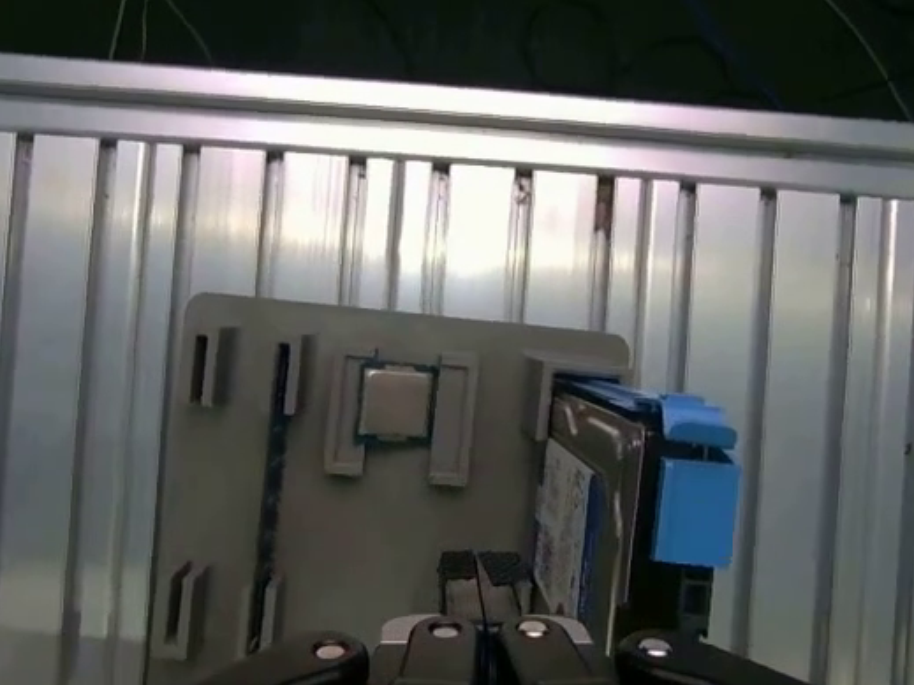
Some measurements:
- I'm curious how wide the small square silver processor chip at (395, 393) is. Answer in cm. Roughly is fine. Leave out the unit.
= 3
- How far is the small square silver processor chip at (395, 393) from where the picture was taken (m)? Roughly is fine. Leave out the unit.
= 0.32
